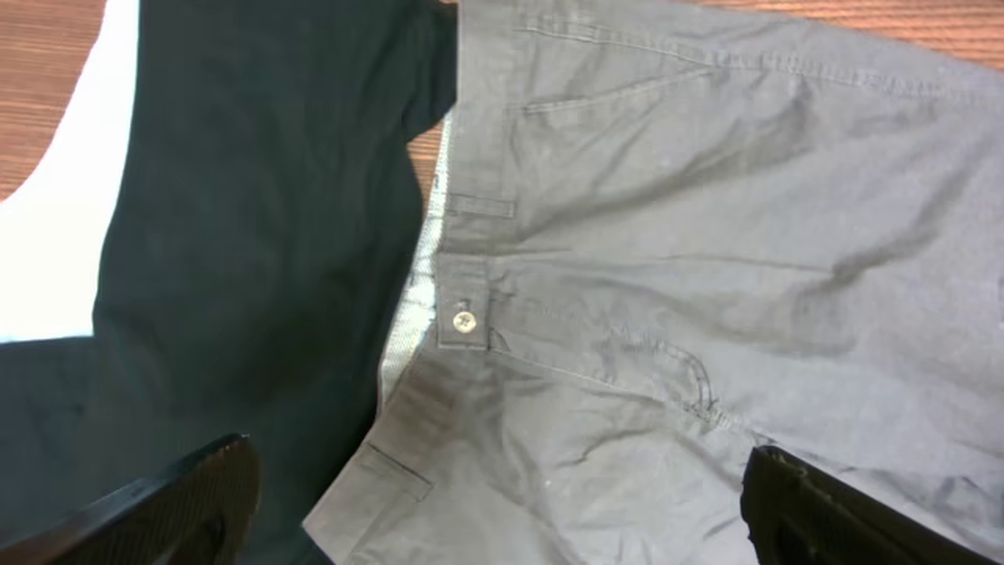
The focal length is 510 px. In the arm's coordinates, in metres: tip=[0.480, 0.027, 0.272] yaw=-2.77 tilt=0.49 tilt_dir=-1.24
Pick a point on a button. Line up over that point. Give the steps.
Button: pixel (465, 322)
Where the gripper would land: (495, 344)
Offset right in the image ≈ -0.022 m
Offset up in the image ≈ 0.016 m
Image right, in the arm's axes = (cos(yaw), sin(yaw)) = (cos(-2.77), sin(-2.77)) = (-0.932, -0.363)
Image up, in the arm's axes = (-sin(yaw), cos(yaw)) = (0.363, -0.932)
Move = offset right × image right + offset up × image up = -0.022 × (-0.932, -0.363) + 0.016 × (0.363, -0.932) = (0.026, -0.007) m
Target = tip + move = (0.480, 0.027) + (0.026, -0.007) = (0.506, 0.020) m
Length of the move = √(0.026² + (-0.007)²) = 0.027 m
Lined up before the move (within 0.02 m)? 0.027 ≥ 0.02, so no
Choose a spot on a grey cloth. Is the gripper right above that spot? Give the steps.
Grey cloth: pixel (719, 259)
Where the gripper would land: (495, 344)
Offset right in the image ≈ 0.165 m
Offset up in the image ≈ 0.063 m
Image right, in the arm's axes = (cos(yaw), sin(yaw)) = (cos(-2.77), sin(-2.77)) = (-0.932, -0.363)
Image up, in the arm's axes = (-sin(yaw), cos(yaw)) = (0.363, -0.932)
Move = offset right × image right + offset up × image up = 0.165 × (-0.932, -0.363) + 0.063 × (0.363, -0.932) = (-0.131, -0.119) m
Target = tip + move = (0.480, 0.027) + (-0.131, -0.119) = (0.349, -0.092) m
Length of the move = √((-0.131)² + (-0.119)²) = 0.177 m
Lined up (within 0.02 m)? 0.177 ≥ 0.02, so no
